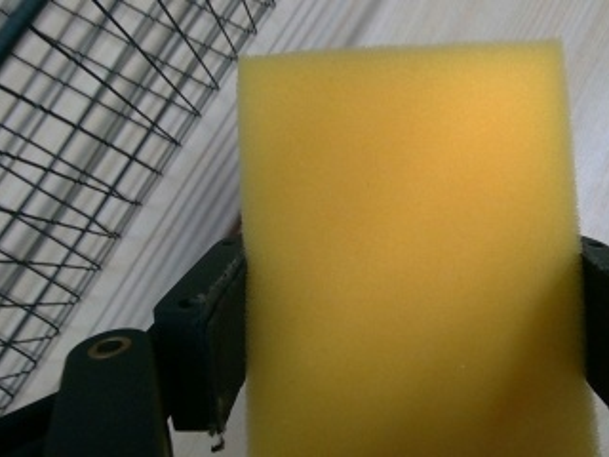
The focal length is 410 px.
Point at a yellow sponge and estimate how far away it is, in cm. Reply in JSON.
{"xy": [408, 248], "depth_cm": 8.0}
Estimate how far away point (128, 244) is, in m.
0.152
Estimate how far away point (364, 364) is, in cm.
7.9
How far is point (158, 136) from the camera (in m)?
0.157
